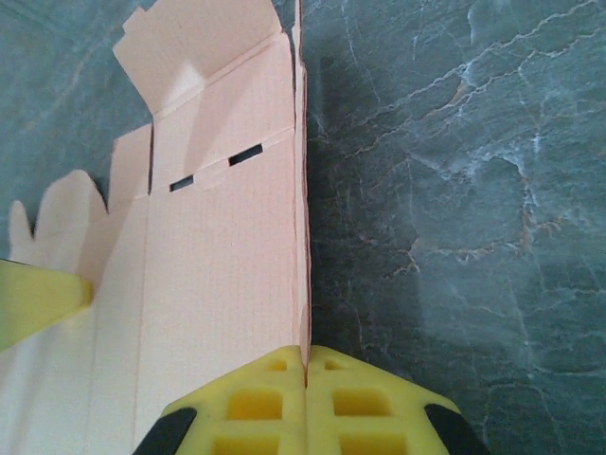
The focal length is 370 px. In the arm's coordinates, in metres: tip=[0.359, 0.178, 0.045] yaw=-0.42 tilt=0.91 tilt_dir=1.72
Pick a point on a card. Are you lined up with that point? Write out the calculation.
Card: at (222, 227)
Spot straight below the gripper: (360, 356)
Gap right in the picture ≈ -0.061 m
Gap up in the picture ≈ 0.051 m
Picture right, in the arm's axes = (cos(yaw), sin(yaw)) = (cos(-0.42), sin(-0.42)) = (0.913, -0.408)
Picture up, in the arm's axes = (-sin(yaw), cos(yaw)) = (0.408, 0.913)
Move = gap right × picture right + gap up × picture up = -0.061 × (0.913, -0.408) + 0.051 × (0.408, 0.913) = (-0.035, 0.071) m
New position = tip + move = (0.359, 0.178) + (-0.035, 0.071) = (0.324, 0.249) m
Length of the move = √((-0.035)² + 0.071²) = 0.079 m
Lined up (within 0.02 m)? 0.079 ≥ 0.02, so no
